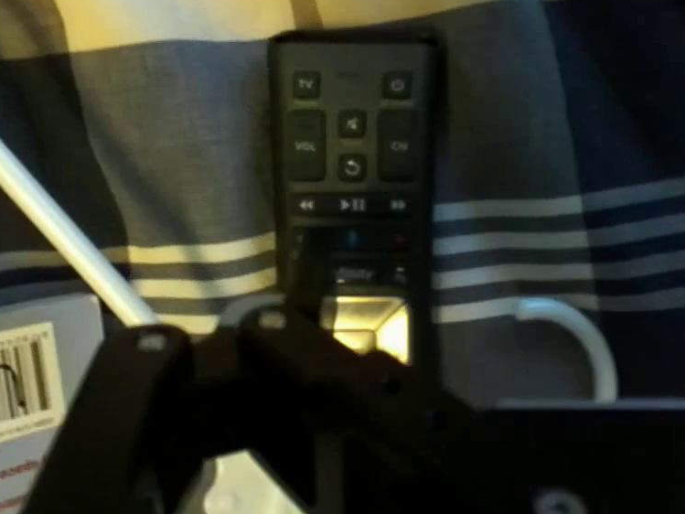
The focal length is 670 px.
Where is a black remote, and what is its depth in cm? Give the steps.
Location: (356, 78)
Edge pixels: (276, 200), (430, 201)
Apparent span = √((430 - 276)² + (201 - 200)²) = 154 px
True span ≈ 4.5 cm
Depth = focal length × true span / apparent span = 670 × 4.5 / 154 = 19.6 cm
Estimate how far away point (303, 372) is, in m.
0.097
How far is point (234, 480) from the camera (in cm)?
17.5
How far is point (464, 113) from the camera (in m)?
0.205
